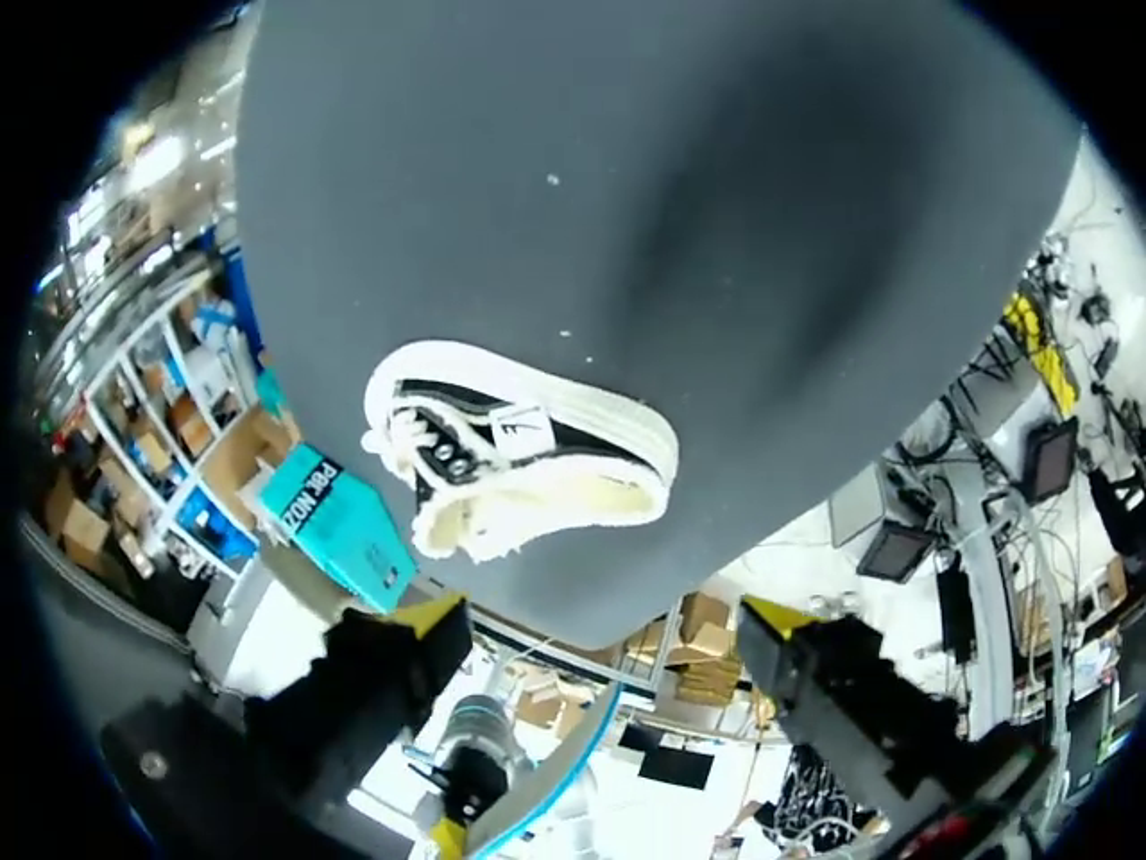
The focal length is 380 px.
the shoe at [521, 470] measured width:
13 cm
farther from viewpoint the shoe at [521, 470] vs the shoebox at [342, 527]:
the shoebox
